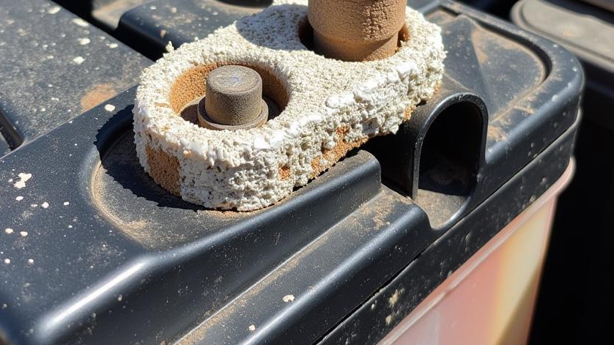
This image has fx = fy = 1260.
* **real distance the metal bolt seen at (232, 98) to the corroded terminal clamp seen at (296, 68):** 2.0 centimetres
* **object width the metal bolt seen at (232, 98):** 1.4 centimetres
